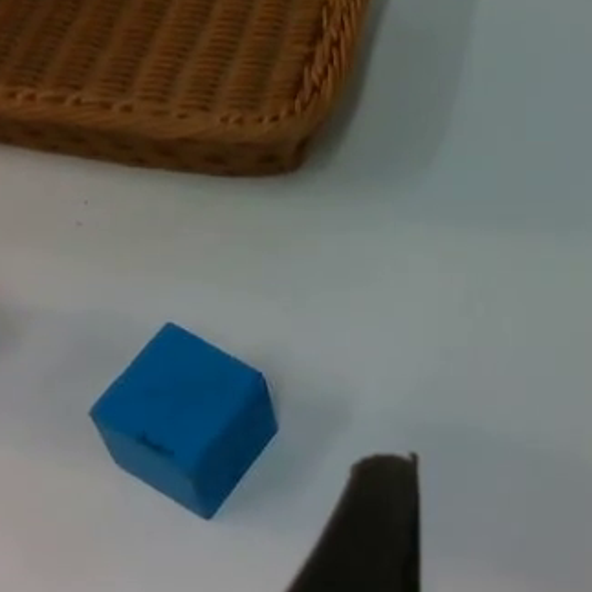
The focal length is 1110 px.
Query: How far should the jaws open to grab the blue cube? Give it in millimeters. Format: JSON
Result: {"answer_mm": 65}
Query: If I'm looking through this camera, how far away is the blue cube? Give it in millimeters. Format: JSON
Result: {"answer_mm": 432}
